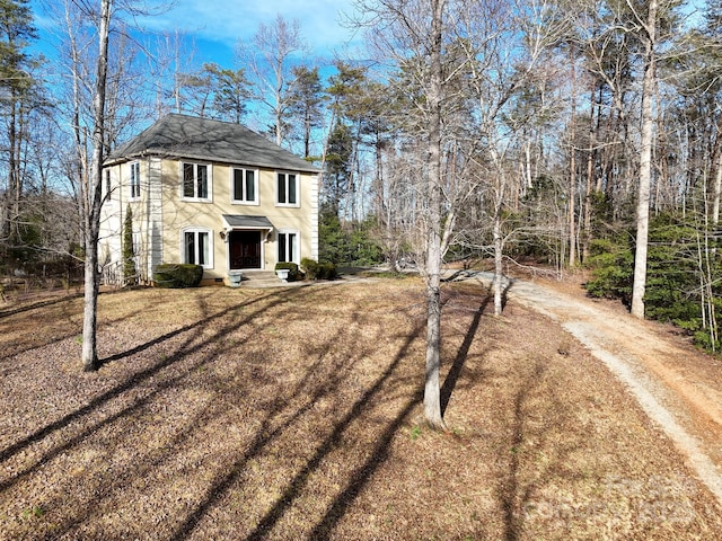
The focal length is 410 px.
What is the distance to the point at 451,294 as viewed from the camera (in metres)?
15.6

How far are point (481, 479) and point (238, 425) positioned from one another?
3.61 meters

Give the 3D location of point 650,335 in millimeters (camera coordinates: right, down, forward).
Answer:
(8841, 1982, 12391)

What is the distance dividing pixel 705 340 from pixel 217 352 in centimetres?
1281

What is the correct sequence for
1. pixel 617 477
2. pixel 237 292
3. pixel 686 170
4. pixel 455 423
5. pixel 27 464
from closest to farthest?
pixel 27 464 → pixel 617 477 → pixel 455 423 → pixel 237 292 → pixel 686 170

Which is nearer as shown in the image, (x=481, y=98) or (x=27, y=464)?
(x=27, y=464)

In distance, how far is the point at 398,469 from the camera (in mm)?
5660

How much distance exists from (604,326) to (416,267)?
27.8 ft

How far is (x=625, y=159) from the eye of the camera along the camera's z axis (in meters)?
27.2

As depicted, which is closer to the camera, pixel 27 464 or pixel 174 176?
pixel 27 464

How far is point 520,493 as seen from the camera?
544 cm

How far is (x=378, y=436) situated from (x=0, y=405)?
5623 millimetres

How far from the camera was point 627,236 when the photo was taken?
16.5m

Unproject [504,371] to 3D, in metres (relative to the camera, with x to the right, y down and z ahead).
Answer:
(3.18, 2.23, 8.98)

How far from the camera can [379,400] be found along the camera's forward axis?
7.41 meters

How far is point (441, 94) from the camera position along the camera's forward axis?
673 centimetres

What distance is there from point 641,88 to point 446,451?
15.9 m

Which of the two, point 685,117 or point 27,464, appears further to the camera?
point 685,117

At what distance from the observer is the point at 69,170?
7809mm

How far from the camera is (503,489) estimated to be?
5.48 m

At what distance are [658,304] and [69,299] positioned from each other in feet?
64.1

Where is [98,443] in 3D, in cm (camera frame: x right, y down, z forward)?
(-347, 229, 536)

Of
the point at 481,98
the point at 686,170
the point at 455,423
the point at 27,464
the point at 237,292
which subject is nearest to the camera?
the point at 27,464
